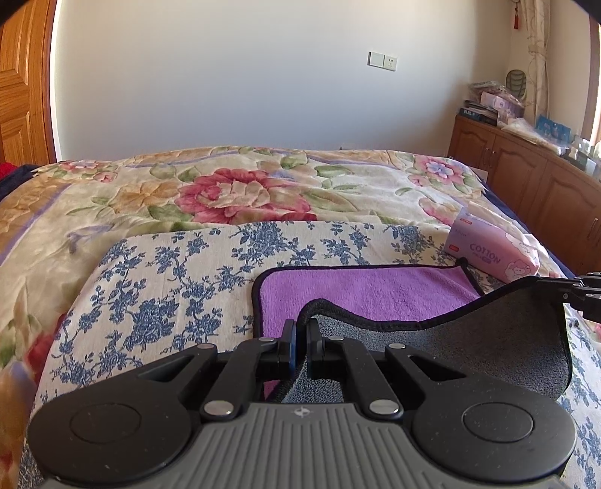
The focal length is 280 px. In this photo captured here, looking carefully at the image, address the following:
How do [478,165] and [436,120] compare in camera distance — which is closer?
[478,165]

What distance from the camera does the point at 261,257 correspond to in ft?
1.126

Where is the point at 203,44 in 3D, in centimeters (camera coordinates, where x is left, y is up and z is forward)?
(51.3, 110.0, 104.1)

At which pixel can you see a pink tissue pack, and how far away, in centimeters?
(492,248), 33.9 centimeters

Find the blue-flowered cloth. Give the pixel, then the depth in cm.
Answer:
(169, 286), 28.2 cm

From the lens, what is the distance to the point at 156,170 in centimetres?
60.9

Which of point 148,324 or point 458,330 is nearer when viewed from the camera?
point 458,330

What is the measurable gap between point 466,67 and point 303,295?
191.9 cm

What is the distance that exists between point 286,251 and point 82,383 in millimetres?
281

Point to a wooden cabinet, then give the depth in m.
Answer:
(526, 169), 1.002 m

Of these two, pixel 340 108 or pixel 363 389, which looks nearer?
pixel 363 389

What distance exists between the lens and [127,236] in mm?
367

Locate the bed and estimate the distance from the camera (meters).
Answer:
(360,243), 0.392 meters

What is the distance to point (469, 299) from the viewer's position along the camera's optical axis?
29.6cm

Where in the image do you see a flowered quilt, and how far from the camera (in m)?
(244, 192), 0.555 m

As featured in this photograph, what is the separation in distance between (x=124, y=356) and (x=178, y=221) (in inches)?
11.08

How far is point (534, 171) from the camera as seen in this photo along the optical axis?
3.121ft

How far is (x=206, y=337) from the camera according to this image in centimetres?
23.3

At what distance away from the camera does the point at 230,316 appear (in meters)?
0.257

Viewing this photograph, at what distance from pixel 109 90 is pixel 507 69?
2.571 meters

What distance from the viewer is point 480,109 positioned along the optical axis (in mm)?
1264

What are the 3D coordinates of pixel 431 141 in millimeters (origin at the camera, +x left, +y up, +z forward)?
(-829, 770, 1557)
